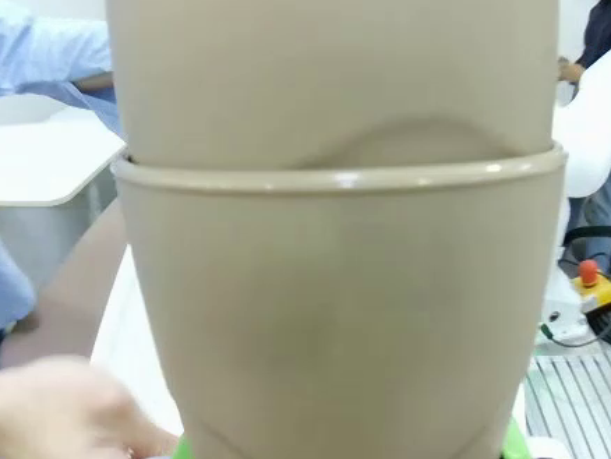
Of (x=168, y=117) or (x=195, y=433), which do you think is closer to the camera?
(x=168, y=117)

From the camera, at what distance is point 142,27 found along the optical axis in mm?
64

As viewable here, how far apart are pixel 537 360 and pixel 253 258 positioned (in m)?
0.87

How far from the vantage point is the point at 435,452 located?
8.0 cm

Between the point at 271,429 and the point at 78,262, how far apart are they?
77.6 cm

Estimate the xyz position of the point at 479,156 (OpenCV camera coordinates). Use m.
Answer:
(0.023, -0.010, 0.065)

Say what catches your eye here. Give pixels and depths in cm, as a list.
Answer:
- cups (338,314): 6.7 cm

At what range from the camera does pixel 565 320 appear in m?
0.82

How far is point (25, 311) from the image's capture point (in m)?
0.60

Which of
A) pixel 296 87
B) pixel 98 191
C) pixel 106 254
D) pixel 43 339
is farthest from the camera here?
pixel 98 191

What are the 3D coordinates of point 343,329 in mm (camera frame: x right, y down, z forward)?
(5, 14, 68)

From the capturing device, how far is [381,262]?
0.07m

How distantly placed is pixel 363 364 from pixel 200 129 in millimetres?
40

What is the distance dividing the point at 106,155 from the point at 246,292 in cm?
130.3

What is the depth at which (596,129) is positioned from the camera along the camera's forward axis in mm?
626

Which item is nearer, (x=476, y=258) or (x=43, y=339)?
(x=476, y=258)

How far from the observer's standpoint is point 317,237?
0.209 feet

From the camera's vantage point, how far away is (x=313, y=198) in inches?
2.44
